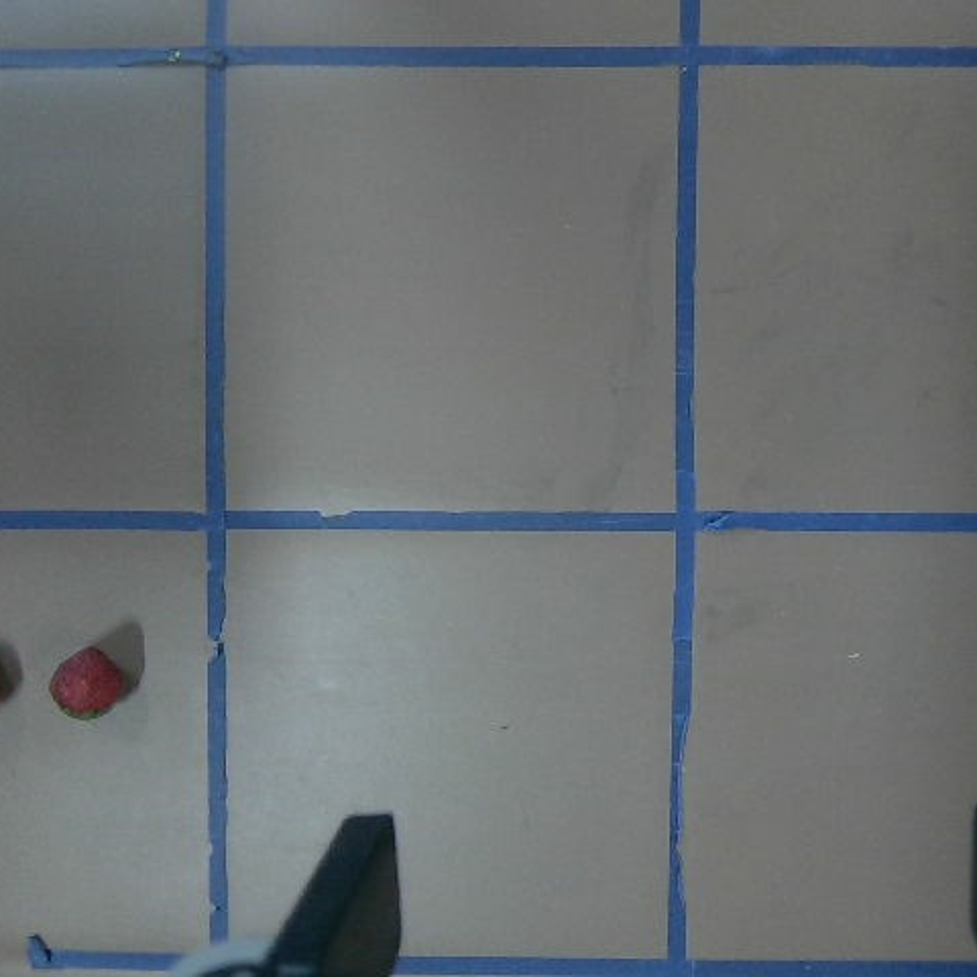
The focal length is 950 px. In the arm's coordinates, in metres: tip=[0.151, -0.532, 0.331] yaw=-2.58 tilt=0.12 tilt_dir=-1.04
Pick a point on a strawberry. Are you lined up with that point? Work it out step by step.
Strawberry: pixel (86, 686)
Spot straight below the gripper: (637, 613)
Gap right in the image ≈ -0.275 m
Gap up in the image ≈ -0.028 m
Image right, in the arm's axes = (cos(yaw), sin(yaw)) = (cos(-2.58), sin(-2.58)) = (-0.846, -0.533)
Image up, in the arm's axes = (-sin(yaw), cos(yaw)) = (0.533, -0.846)
Move = gap right × image right + gap up × image up = -0.275 × (-0.846, -0.533) + (-0.028) × (0.533, -0.846) = (0.218, 0.170) m
Goal = tip + move = (0.151, -0.532) + (0.218, 0.170) = (0.369, -0.362) m
Length of the move = √(0.218² + 0.170²) = 0.276 m
Lined up (within 0.02 m)? 0.276 ≥ 0.02, so no
